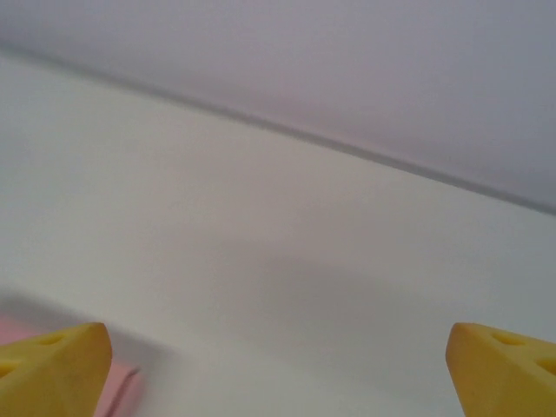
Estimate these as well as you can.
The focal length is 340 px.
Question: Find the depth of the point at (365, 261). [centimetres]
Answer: 36.4 cm.

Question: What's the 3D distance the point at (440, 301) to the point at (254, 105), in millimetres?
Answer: 365 mm.

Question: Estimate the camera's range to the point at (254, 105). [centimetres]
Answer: 51.5 cm.

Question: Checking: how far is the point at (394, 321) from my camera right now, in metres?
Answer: 0.322 m.

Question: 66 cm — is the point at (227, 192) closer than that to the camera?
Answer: Yes.

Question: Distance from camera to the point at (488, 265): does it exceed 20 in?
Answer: No.

